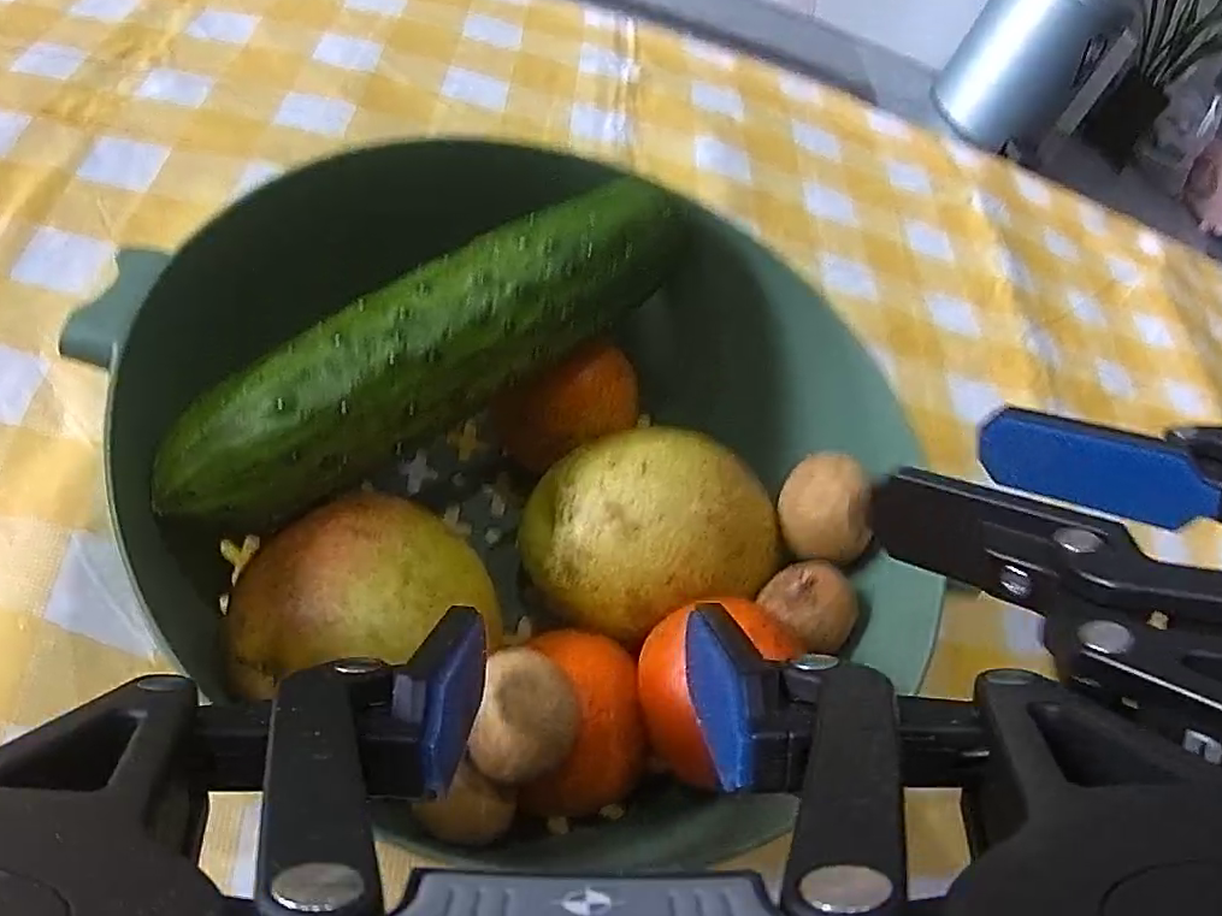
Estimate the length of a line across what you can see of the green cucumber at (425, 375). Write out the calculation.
Physical size ≈ 3.6 cm
Edges: (377, 291), (453, 424)
Size in pixels = √((453 − 377)² + (424 − 291)²) = 153 px
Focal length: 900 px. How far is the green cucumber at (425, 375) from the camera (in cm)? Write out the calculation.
Depth = focal length × physical size ÷ size in pixels = 900 × 3.6 ÷ 153 = 21.2 cm
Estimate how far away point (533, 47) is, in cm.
44.4
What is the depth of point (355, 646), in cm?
17.3
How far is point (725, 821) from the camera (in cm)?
17.1
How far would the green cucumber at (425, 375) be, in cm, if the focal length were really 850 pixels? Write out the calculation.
Depth = focal length × physical size ÷ size in pixels = 850 × 3.6 ÷ 153 = 20.0 cm
